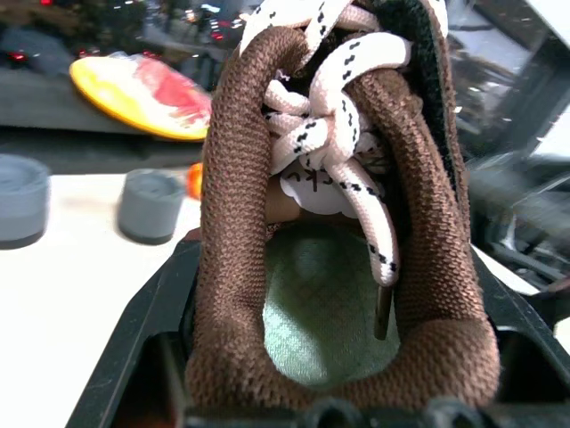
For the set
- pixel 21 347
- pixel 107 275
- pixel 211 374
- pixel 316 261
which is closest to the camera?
pixel 211 374

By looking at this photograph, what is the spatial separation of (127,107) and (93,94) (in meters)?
0.035

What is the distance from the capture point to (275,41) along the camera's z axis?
0.062 metres

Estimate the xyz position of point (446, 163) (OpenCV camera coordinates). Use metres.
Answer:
(0.028, -0.009, 0.062)

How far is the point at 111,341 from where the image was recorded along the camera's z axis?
60 mm

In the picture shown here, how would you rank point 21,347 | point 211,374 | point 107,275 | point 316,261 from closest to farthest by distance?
point 211,374 < point 316,261 < point 21,347 < point 107,275

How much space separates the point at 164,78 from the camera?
0.434 meters

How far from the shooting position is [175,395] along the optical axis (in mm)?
60

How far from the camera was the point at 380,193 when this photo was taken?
66mm

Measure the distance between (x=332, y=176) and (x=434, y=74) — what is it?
0.084 feet

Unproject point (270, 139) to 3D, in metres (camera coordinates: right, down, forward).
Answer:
(-0.003, -0.014, 0.066)

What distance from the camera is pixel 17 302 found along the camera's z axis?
0.245 m

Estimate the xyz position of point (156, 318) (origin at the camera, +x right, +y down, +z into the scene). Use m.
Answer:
(-0.023, 0.018, 0.062)

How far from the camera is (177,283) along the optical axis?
7.0 centimetres

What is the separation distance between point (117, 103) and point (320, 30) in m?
0.376

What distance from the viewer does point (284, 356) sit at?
8.8 centimetres

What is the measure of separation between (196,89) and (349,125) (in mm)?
445

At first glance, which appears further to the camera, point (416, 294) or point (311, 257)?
point (311, 257)

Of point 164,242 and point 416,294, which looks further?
point 164,242

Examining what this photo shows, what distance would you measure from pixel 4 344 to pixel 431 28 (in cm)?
27.8

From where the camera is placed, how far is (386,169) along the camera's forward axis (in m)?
0.064

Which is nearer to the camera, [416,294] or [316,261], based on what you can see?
[416,294]

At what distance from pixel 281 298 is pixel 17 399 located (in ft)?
0.647
